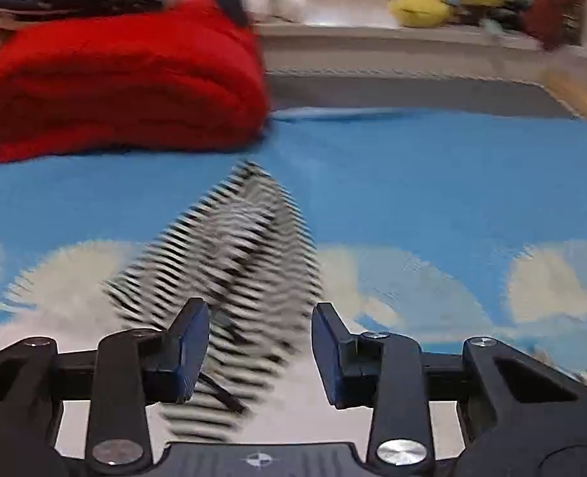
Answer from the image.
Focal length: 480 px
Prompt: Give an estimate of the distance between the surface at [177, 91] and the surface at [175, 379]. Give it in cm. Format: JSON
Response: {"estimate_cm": 77.1}

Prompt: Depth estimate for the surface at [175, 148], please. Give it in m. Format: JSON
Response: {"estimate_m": 0.880}

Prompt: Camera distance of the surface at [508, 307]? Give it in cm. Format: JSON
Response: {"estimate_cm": 52.2}

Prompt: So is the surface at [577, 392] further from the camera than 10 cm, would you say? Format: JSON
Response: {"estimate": false}

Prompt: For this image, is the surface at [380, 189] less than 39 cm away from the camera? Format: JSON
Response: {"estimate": false}

